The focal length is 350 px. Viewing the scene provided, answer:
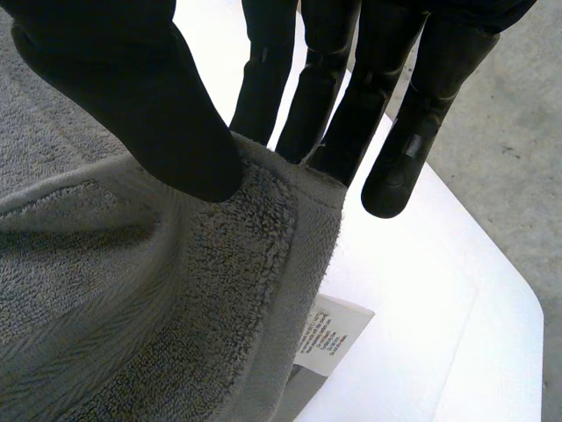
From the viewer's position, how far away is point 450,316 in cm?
37.7

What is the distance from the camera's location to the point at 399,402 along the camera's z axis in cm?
27.0

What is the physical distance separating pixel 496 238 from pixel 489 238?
12mm

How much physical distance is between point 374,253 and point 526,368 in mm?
260

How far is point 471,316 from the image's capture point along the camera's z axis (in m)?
0.41

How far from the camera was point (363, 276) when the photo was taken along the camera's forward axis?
0.33 meters

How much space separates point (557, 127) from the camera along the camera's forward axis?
1.612 feet

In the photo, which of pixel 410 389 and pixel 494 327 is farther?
pixel 494 327

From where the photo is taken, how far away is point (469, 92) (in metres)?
0.54

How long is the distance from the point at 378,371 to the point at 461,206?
1.352 feet

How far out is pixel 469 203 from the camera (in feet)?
1.94

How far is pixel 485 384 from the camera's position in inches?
13.71

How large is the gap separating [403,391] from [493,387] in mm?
149

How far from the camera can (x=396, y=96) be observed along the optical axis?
606 mm

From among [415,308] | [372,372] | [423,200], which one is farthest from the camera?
[423,200]

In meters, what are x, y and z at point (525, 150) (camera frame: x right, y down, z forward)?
(0.377, -0.087, 0.522)

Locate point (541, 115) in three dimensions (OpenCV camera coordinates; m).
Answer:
(0.383, -0.134, 0.497)

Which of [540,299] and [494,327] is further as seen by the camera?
[540,299]

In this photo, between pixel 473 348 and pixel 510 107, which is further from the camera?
pixel 510 107

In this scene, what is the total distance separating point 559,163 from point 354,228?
369 millimetres

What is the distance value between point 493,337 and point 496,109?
33.7 cm

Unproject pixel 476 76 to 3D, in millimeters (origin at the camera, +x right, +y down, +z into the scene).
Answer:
(307, -203, 530)

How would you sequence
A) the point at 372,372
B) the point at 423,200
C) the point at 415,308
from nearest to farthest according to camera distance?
the point at 372,372 < the point at 415,308 < the point at 423,200
